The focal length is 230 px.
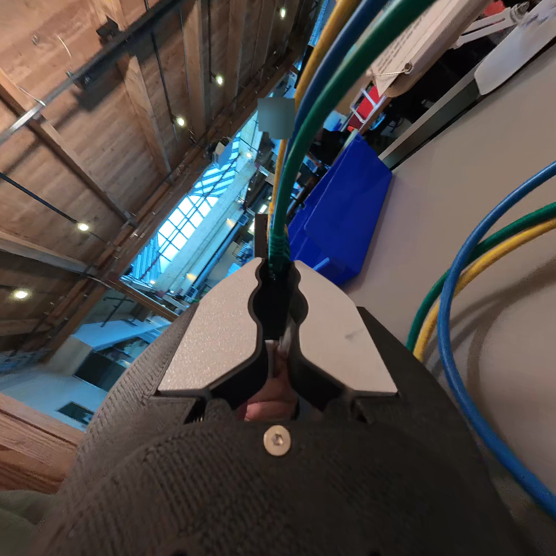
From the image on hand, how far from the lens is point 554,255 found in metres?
0.130

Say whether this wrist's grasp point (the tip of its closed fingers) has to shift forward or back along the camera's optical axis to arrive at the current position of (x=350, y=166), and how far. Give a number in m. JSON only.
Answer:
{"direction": "forward", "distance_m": 0.240}

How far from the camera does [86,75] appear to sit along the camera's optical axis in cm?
221.7

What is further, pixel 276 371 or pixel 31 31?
pixel 31 31

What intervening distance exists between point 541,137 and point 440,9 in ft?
0.683

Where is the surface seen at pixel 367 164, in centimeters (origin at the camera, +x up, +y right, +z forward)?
(20.3, 16.0, 41.6)

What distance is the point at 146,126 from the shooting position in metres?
3.709

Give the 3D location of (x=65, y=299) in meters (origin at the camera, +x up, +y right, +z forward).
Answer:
(-0.399, -3.977, 4.373)

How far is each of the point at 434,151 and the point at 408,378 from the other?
409 millimetres

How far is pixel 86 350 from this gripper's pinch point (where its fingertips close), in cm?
582.6

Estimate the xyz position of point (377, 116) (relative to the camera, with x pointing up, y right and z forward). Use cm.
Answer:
(118.2, 73.0, 170.8)

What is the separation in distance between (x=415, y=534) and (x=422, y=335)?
134 millimetres

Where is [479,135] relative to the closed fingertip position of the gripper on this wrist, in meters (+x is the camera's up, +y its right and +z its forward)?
(0.157, 0.232, 0.125)

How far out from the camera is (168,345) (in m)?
0.076

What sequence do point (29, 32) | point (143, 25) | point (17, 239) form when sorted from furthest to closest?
point (17, 239)
point (143, 25)
point (29, 32)

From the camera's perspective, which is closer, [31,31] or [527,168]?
[527,168]

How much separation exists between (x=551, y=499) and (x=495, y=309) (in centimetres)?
9.0

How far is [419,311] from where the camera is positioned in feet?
0.565

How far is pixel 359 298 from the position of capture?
11.23 inches

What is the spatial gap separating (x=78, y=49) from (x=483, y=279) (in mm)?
3926

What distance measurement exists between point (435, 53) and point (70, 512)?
47.7 centimetres

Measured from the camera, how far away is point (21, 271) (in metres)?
3.375

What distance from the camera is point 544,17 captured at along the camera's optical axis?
284 mm

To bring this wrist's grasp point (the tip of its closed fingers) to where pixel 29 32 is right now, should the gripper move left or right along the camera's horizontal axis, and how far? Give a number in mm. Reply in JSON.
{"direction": "left", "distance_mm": 2149}

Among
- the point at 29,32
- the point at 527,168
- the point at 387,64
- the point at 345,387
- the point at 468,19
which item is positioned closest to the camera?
the point at 345,387

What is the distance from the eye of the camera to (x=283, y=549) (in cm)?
3.7

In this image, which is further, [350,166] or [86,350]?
[86,350]
